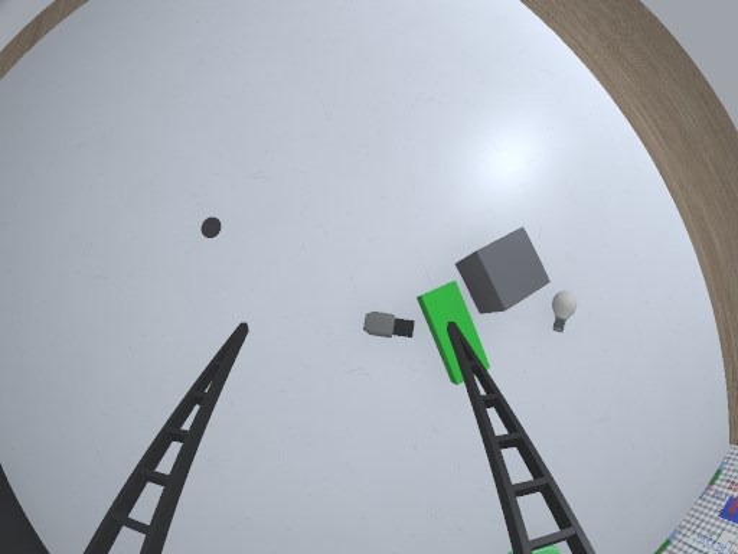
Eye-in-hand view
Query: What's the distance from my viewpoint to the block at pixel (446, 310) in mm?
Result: 256
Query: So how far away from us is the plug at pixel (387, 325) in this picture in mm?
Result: 256
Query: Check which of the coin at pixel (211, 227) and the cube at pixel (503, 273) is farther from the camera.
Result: coin
